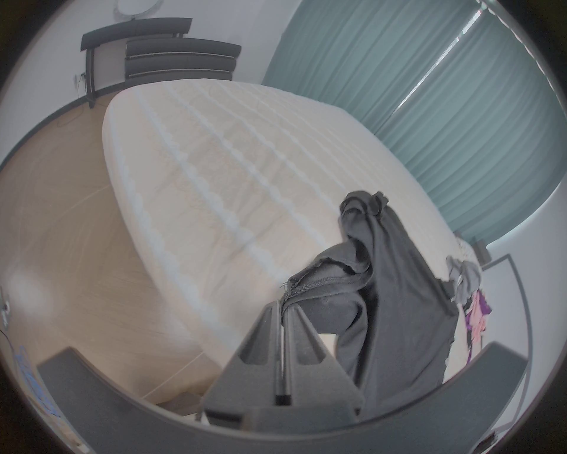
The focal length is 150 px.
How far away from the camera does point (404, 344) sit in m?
0.155

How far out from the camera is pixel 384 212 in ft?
0.913

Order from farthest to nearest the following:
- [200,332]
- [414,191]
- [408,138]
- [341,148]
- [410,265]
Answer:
1. [408,138]
2. [414,191]
3. [341,148]
4. [410,265]
5. [200,332]

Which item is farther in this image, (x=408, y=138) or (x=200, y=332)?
(x=408, y=138)

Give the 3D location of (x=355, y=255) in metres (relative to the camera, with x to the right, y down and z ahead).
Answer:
(0.090, 0.035, 0.177)

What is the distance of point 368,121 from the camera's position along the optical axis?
1196 mm

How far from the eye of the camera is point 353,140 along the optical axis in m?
0.525

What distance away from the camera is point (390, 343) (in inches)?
5.85

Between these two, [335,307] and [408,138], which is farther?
[408,138]

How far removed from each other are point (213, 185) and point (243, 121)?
0.614 feet

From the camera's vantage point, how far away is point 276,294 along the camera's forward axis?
140mm

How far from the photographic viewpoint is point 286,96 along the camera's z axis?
1.664 feet

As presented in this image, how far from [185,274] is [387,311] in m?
0.250

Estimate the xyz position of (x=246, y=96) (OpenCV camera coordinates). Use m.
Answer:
(-0.105, -0.371, 0.348)

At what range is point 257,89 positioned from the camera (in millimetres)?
434

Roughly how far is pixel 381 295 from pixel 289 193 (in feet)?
0.636

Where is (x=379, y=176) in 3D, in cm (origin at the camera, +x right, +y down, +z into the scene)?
(31.9, -16.5, 43.9)

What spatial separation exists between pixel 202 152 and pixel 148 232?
13.0cm

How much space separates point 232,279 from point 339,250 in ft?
0.395

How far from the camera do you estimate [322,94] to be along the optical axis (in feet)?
4.301

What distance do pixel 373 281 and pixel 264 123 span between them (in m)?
0.358

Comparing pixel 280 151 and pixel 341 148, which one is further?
pixel 341 148

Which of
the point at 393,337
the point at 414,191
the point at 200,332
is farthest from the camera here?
the point at 414,191
